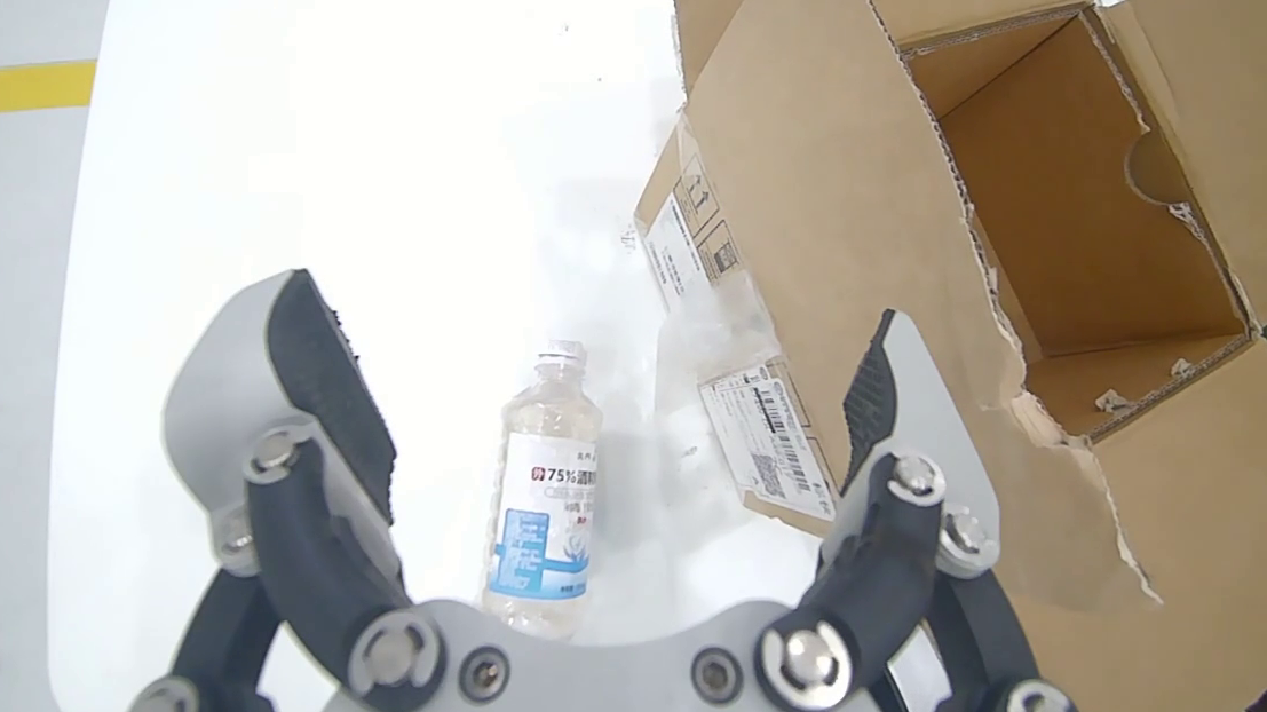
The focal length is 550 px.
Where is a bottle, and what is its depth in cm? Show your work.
Position in the image: (537, 559)
Endpoints: (497, 482), (593, 493)
Span in pixels = sqrt((593 - 497)**2 + (493 - 482)**2) = 97 px
True span ~ 5.8 cm
Depth = focal length * true span / span in pixels = 550 * 5.8 / 97 = 32.9 cm
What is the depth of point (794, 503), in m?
0.277
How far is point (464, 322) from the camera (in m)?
0.393
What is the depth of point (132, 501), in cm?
33.7
